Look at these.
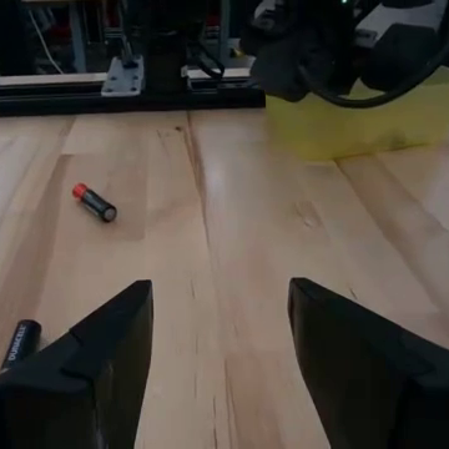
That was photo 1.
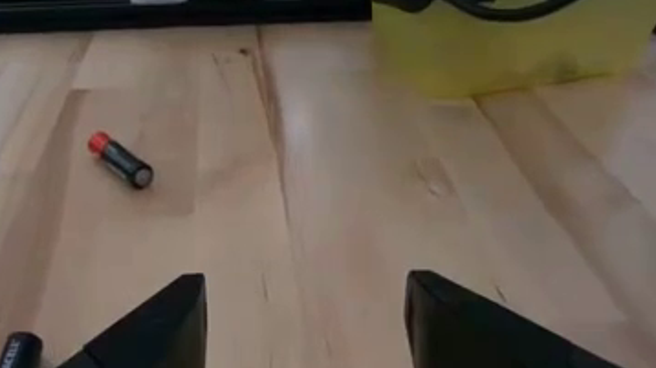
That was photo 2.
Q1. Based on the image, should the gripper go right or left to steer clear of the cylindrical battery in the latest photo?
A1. right

